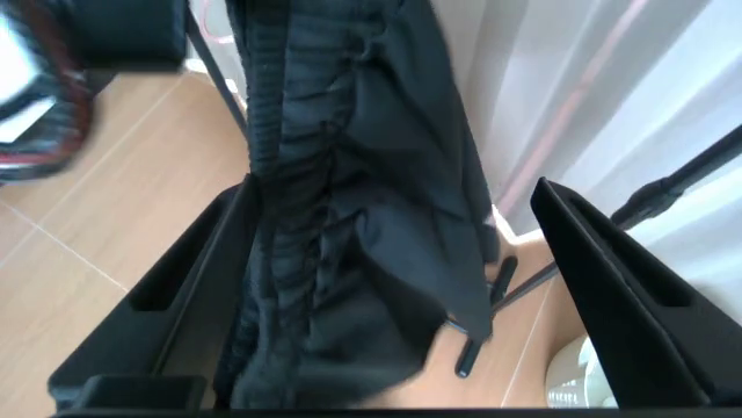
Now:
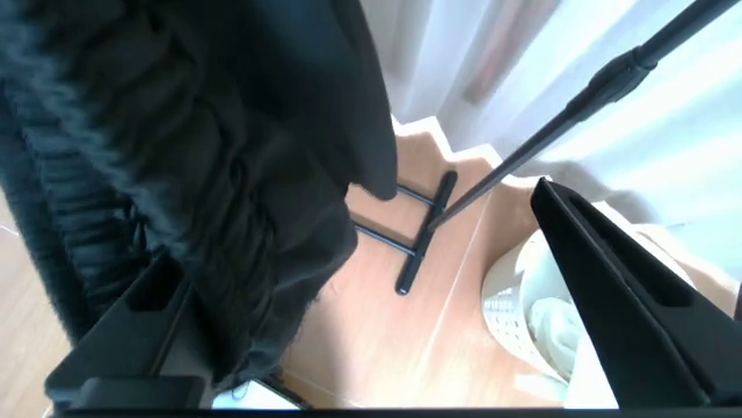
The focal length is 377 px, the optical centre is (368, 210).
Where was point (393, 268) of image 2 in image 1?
[453, 350]
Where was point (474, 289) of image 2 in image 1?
[538, 378]
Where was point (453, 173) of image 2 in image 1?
[514, 259]
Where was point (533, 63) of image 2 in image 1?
[587, 164]
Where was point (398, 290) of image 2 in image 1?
[458, 373]
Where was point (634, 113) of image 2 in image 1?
[695, 210]
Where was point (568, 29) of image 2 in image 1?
[618, 138]
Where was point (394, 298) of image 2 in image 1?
[454, 381]
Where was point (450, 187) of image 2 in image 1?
[510, 272]
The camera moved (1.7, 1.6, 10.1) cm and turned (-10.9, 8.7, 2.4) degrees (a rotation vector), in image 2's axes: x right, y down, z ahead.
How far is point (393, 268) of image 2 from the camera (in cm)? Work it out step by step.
In image 1: (453, 350)
Lens distortion: small
With the camera's turn undone = (453, 350) rotated by (10.9, -8.7, -2.4) degrees = (396, 268)
Disparity in x = 396 - 393 = 3 px, too small to triangulate
Depth ≈ 112.5 cm
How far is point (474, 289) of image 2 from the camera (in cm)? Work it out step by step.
In image 1: (538, 378)
Lens distortion: small
With the camera's turn undone = (538, 378) rotated by (10.9, -8.7, -2.4) degrees = (470, 286)
Disparity in x = 470 - 474 = -4 px, too small to triangulate
Depth ≈ 113.1 cm
